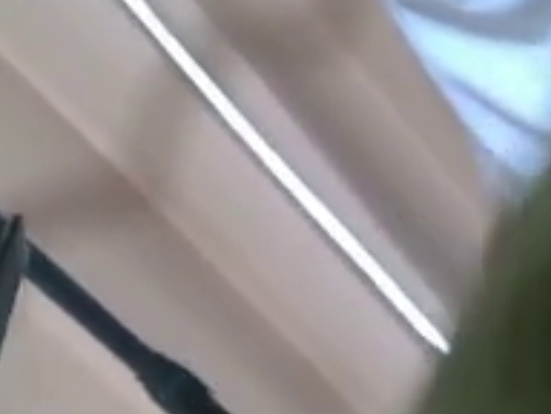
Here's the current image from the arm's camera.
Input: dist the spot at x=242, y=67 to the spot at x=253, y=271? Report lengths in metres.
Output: 0.236
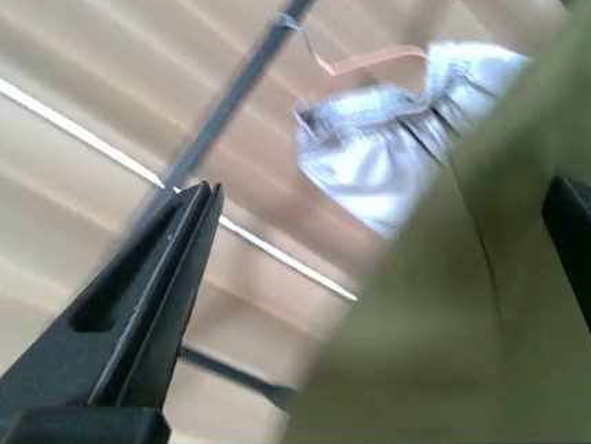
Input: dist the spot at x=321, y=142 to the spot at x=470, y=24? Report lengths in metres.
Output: 0.520
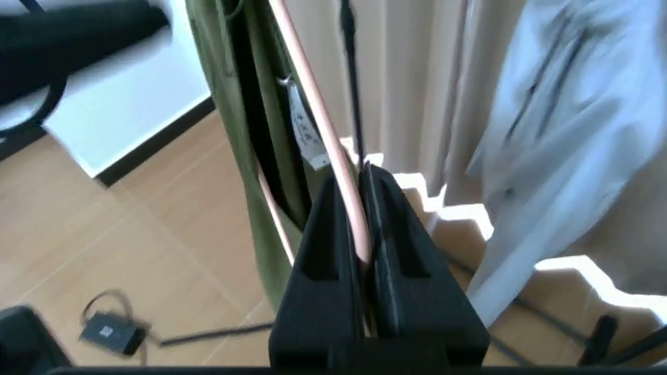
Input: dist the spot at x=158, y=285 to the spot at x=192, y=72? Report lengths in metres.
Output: 1.092
